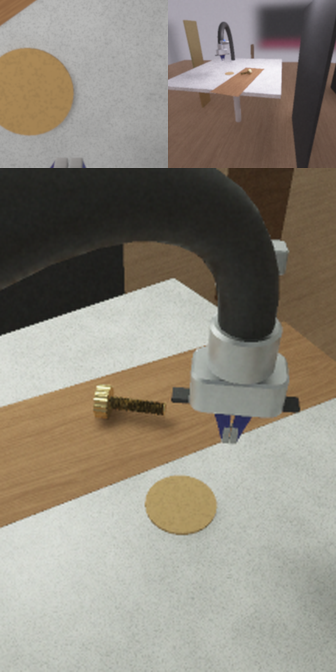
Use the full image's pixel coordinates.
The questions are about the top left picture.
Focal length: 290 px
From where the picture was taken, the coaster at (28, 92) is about 27.9 cm away.
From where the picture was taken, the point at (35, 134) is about 29.3 cm away.
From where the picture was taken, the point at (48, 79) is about 27.6 cm away.
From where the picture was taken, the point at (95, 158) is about 30.4 cm away.
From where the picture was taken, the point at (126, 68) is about 27.6 cm away.
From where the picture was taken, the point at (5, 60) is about 27.0 cm away.
